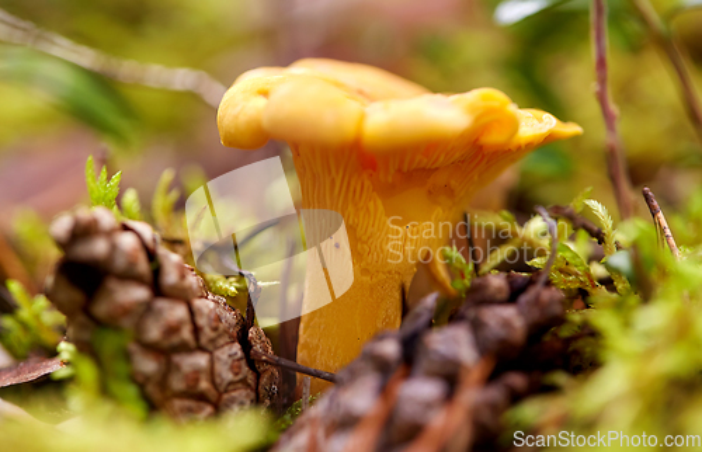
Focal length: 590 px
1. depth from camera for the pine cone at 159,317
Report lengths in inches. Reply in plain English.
The z-distance from the camera to the pine cone at 159,317 is 3.1 inches.
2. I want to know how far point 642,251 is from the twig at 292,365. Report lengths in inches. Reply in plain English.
Between point 642,251 and the twig at 292,365, the distance is 2.2 inches.
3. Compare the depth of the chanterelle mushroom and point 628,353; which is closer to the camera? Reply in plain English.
In the depth comparison of the chanterelle mushroom and point 628,353, the closer one is point 628,353.
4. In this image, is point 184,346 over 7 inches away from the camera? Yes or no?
No
